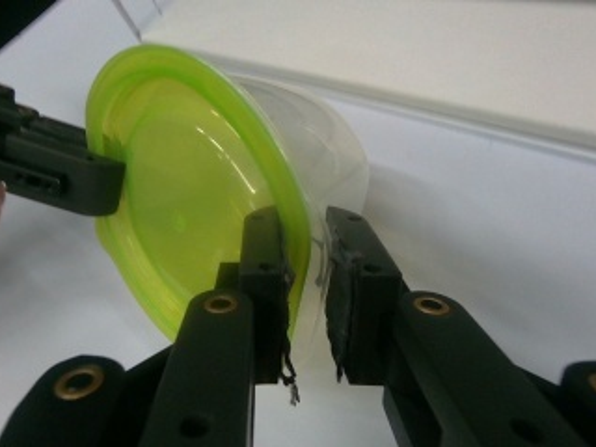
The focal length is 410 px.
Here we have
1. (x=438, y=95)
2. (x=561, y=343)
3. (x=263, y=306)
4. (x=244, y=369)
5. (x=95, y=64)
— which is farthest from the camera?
(x=95, y=64)

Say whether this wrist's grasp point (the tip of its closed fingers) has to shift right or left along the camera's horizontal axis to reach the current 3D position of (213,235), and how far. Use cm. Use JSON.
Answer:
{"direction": "left", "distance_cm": 2.6}

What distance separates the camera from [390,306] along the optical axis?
7.8 centimetres

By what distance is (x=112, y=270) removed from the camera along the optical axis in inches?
8.44

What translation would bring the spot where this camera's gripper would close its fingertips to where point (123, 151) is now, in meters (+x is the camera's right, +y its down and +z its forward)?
(-0.062, -0.035, 0.029)

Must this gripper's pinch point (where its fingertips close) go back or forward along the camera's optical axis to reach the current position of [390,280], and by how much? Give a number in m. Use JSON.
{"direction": "back", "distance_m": 0.036}

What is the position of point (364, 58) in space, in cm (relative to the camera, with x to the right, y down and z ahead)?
(3.6, -9.2, 22.9)

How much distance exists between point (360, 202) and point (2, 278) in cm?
22.0

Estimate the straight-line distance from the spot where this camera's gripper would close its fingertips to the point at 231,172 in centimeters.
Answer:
2.9

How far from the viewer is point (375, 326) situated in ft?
0.259

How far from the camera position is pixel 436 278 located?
0.170 metres

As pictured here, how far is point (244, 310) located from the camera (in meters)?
0.069

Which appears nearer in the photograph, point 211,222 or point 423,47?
point 211,222

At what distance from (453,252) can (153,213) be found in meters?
0.122

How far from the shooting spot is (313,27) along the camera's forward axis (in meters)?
0.256

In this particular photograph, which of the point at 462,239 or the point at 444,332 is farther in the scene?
the point at 462,239

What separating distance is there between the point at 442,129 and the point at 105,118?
157 millimetres

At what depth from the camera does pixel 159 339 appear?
186mm

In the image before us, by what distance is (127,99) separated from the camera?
0.421ft

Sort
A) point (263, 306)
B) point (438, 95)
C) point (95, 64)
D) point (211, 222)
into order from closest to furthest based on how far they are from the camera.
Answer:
point (263, 306) < point (211, 222) < point (438, 95) < point (95, 64)

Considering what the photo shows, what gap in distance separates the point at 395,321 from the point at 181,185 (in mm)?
83

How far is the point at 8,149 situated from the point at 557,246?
8.23 inches

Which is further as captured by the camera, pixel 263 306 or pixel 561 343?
pixel 561 343

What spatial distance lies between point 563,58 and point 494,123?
0.041 meters

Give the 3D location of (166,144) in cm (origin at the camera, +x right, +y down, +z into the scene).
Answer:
(-4.2, -2.5, 12.6)

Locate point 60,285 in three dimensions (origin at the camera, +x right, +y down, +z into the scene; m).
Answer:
(-0.136, 0.036, 0.218)

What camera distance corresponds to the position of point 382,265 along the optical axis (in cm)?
8.0
